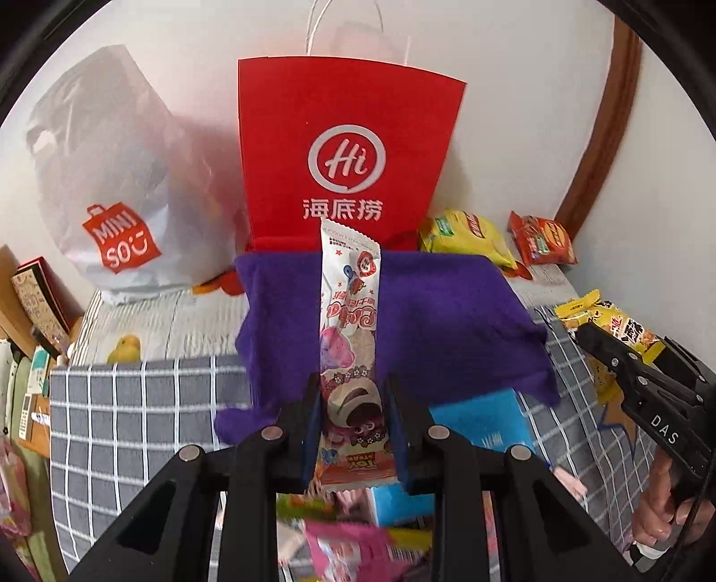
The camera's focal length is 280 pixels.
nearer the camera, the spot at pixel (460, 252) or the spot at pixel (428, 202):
The spot at pixel (428, 202).
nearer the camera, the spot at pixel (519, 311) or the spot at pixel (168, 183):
The spot at pixel (168, 183).
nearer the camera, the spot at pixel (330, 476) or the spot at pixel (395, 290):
The spot at pixel (330, 476).
